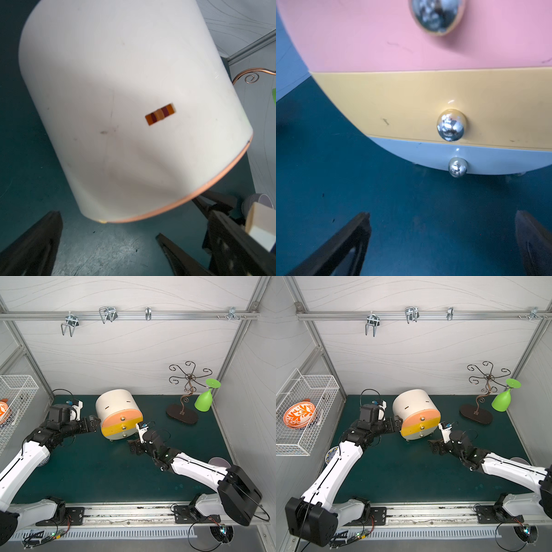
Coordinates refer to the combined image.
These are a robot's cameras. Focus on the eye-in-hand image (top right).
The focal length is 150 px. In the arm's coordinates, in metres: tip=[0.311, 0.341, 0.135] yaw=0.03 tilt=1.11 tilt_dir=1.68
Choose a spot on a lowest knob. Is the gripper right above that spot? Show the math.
Lowest knob: at (457, 167)
Going straight down, the gripper lands at: (456, 243)
Gap right in the picture ≈ 0.010 m
Gap up in the picture ≈ 0.051 m
Picture right, in the arm's axes = (cos(yaw), sin(yaw)) = (cos(0.03), sin(0.03)) = (1.000, 0.030)
Picture up, in the arm's axes = (-sin(yaw), cos(yaw)) = (-0.030, 1.000)
Move = gap right · picture right + gap up · picture up = 0.010 · (1.000, 0.030) + 0.051 · (-0.030, 1.000) = (0.008, 0.051) m
Goal = tip + move = (0.311, 0.341) + (0.008, 0.051) = (0.319, 0.392) m
Length of the move = √(0.008² + 0.051²) = 0.052 m
Lined up (within 0.02 m)? 0.052 ≥ 0.02, so no
